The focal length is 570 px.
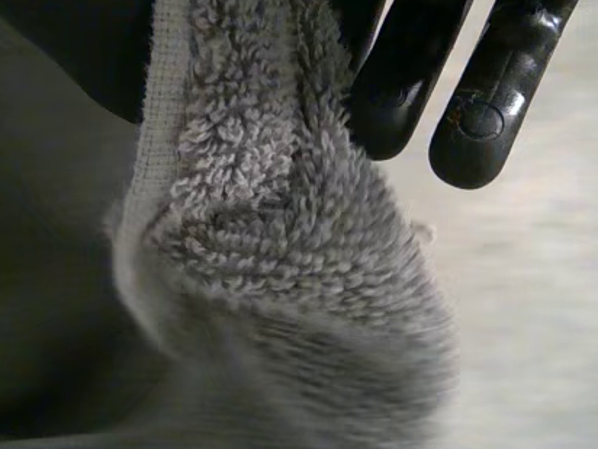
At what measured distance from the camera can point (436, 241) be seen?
661mm

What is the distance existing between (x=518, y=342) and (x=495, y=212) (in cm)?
15.1

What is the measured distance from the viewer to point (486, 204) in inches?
27.38

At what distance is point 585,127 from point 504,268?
261 mm

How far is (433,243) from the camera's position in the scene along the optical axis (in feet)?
2.167

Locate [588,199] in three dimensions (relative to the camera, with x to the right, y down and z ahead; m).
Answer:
(0.373, -0.033, 0.737)

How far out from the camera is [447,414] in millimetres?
601

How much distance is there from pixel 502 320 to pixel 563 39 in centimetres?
44.6

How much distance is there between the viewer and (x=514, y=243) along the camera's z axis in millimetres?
688

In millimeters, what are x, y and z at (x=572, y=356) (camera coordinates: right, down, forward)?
(309, 148, 661)

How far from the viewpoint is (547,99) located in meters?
0.775

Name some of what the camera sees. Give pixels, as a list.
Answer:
- towel (254, 221)

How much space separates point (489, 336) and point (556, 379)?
0.291 ft

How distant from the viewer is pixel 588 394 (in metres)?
0.651

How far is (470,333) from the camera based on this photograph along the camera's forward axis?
63.7 centimetres
